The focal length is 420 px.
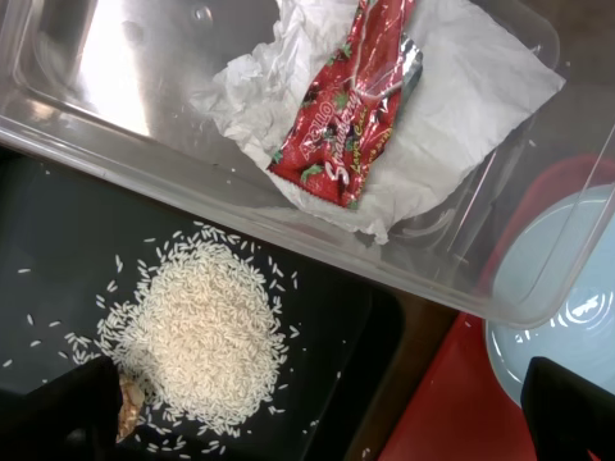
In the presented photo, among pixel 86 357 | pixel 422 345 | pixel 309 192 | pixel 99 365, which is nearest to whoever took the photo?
pixel 99 365

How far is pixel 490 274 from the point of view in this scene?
0.286 meters

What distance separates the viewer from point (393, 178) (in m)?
0.261

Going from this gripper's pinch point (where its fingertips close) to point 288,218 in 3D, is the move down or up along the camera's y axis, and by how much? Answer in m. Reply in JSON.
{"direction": "up", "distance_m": 0.041}

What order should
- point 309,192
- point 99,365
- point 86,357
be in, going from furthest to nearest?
point 86,357 > point 309,192 > point 99,365

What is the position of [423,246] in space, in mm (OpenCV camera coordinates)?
(80, 11, 285)

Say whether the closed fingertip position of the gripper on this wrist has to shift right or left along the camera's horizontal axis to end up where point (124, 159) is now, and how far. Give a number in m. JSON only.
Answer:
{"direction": "left", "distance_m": 0.094}

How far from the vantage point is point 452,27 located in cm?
24.7

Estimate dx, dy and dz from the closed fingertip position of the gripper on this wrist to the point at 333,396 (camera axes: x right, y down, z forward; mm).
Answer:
(16, 86, 205)

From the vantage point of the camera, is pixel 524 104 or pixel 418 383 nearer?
pixel 524 104

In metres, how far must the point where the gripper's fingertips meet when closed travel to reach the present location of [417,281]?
0.108

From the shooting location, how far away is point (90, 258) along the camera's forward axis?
0.265 meters

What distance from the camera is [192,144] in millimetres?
257

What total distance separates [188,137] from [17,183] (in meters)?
0.105

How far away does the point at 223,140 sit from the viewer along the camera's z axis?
25.7 cm

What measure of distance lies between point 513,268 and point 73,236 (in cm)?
28.6

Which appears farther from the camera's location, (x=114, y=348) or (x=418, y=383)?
(x=418, y=383)

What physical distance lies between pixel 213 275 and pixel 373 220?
110 mm

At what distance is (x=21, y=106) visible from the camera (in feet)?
0.783

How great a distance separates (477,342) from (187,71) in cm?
27.5

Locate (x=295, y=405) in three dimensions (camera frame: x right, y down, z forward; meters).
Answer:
(-0.008, 0.126, 0.299)

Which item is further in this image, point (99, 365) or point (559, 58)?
point (559, 58)

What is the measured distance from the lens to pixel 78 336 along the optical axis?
0.272m

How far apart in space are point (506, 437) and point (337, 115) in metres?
0.288

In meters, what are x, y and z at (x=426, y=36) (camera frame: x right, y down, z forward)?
(0.072, -0.118, 0.249)

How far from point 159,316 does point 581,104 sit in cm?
32.6

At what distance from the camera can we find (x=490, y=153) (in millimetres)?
276
